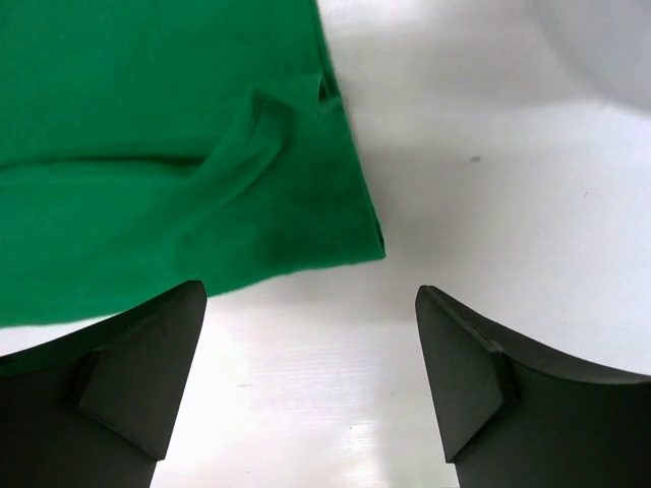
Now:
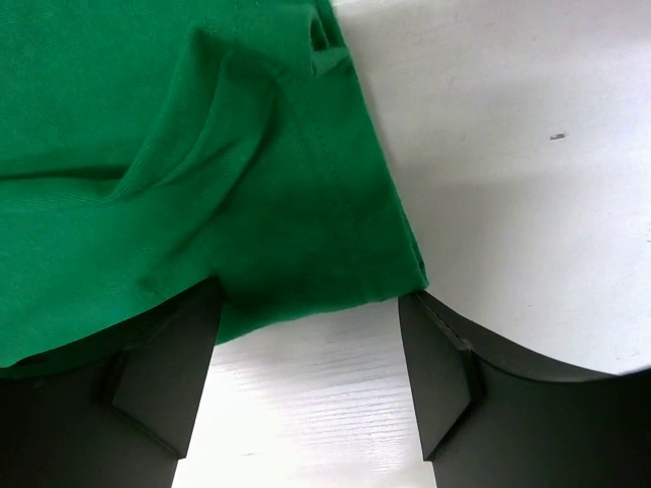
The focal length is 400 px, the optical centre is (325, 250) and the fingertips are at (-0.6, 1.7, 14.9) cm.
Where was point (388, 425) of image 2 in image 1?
[353, 366]
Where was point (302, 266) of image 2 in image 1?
[295, 233]
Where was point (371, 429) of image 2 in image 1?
[340, 369]
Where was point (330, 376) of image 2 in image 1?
[309, 321]
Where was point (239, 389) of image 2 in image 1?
[233, 329]
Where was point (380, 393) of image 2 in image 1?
[348, 338]
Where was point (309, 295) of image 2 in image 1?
[301, 257]
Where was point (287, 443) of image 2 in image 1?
[272, 377]
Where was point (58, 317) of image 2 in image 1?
[118, 261]
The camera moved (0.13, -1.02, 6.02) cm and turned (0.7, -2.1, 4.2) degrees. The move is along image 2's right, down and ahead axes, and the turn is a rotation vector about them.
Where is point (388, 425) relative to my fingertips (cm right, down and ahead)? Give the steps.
Match in image 1: (353, 366)
Lens distortion: small
With the camera's turn undone = (353, 366) rotated by (-0.7, 2.1, -4.2) degrees = (377, 369)
Parallax in y = 369 - 425 = -56 px
Pixels from centre = 369 - 250 = 119 px
Depth = (focal length * move down - pixels from centre * move ahead) / parallax = (400 * (-1.02) - 119 * 6.02) / (-56) = (-408 - 716.38) / (-56) = -1124.38 / (-56) = 20.1 cm
Right of the camera = (x - centre x) * depth / focal length = (388 - 325) * 20.1 / 400 = 3.2 cm
Down from the camera = (y - centre y) * depth / focal length = (425 - 250) * 20.1 / 400 = 8.8 cm
Offset = (right, down, depth) - fingertips = (3.2, 8.8, 20.1) - (-0.6, 1.7, 14.9) = (3.8, 7.1, 5.2) cm
Between the fingers? no
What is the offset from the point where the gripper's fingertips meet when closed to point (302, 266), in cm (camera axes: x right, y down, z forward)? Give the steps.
Match in image 1: (295, 233)
Lens distortion: small
With the camera's turn undone = (295, 233) rotated by (-0.7, 2.1, -4.2) degrees = (309, 240)
Parallax in y = 240 - 266 = -26 px
Pixels from centre = 240 - 250 = -10 px
Depth = (focal length * move down - pixels from centre * move ahead) / parallax = (400 * (-1.02) - (-10) * 6.02) / (-26) = (-408 - (-60.2)) / (-26) = -347.8 / (-26) = 13.4 cm
Right of the camera = (x - centre x) * depth / focal length = (302 - 325) * 13.4 / 400 = -0.8 cm
Down from the camera = (y - centre y) * depth / focal length = (266 - 250) * 13.4 / 400 = 0.5 cm
Offset = (right, down, depth) - fingertips = (-0.8, 0.5, 13.4) - (-0.6, 1.7, 14.9) = (-0.2, -1.2, -1.5) cm
Between the fingers? no
